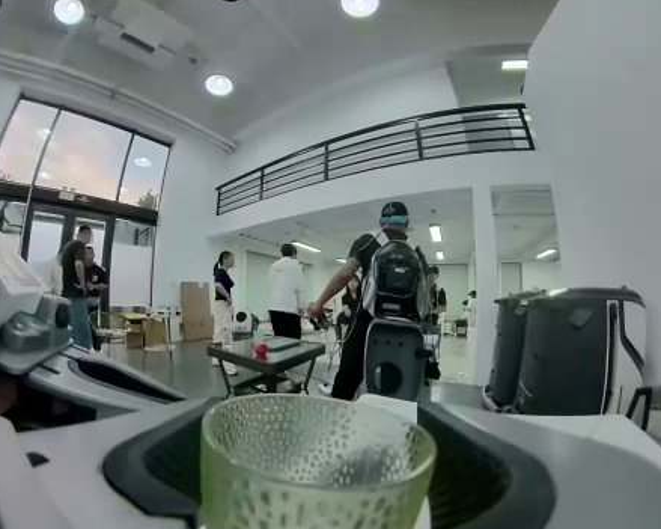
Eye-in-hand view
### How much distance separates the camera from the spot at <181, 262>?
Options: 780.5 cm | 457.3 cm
457.3 cm

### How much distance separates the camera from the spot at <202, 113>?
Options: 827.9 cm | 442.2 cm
442.2 cm

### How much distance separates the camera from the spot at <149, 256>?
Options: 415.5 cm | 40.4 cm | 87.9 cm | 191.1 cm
415.5 cm

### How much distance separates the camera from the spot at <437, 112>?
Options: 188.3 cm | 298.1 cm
298.1 cm

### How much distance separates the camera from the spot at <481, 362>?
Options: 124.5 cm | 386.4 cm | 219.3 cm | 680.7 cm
219.3 cm

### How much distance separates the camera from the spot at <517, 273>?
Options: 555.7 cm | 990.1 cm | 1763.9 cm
555.7 cm

